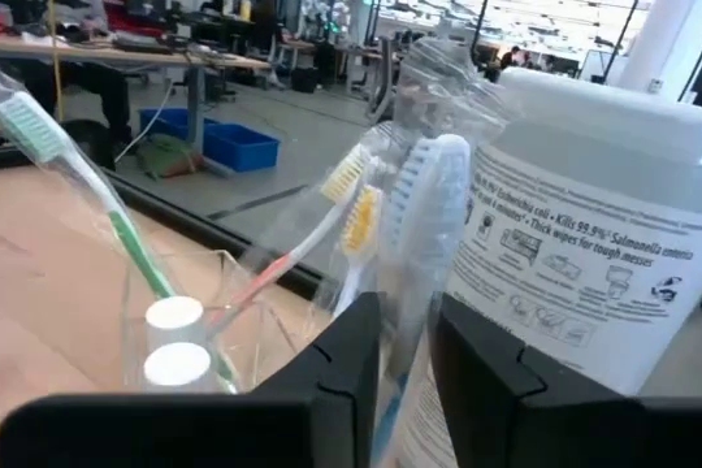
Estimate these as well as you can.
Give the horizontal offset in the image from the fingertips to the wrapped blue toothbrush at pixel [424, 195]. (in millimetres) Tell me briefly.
4 mm to the right.
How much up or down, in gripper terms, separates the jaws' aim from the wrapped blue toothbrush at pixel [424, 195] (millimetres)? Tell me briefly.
31 mm up in the tool frame.
